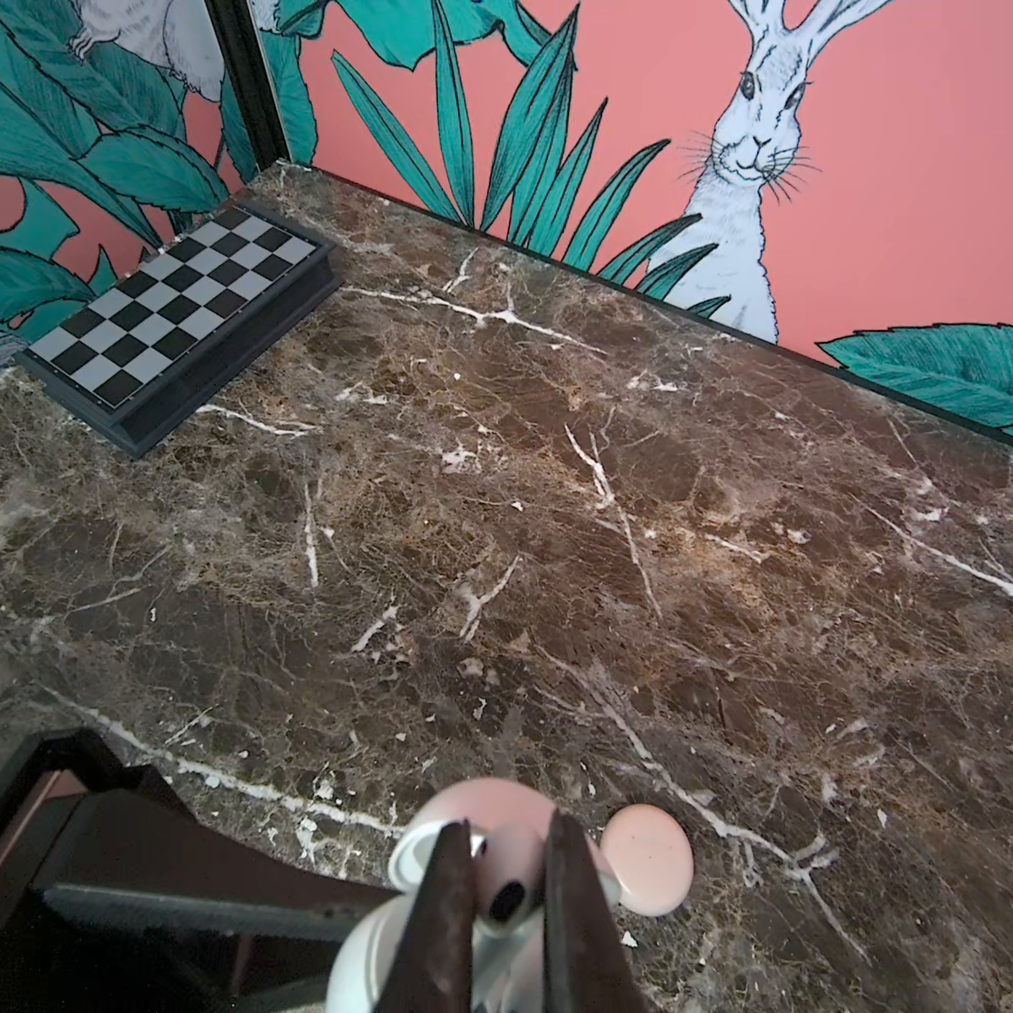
[request] how long the chessboard at (183, 322) in real life
A. 122 millimetres B. 175 millimetres C. 249 millimetres D. 356 millimetres
[reply] C
[request] Looking at this photo, what's the depth of the chessboard at (183, 322)?
A. 477 millimetres B. 221 millimetres
[reply] A
[request] How far off is the round pink puck at (645, 846) from whoever took this picture?
A. 200 millimetres B. 305 millimetres
[reply] B
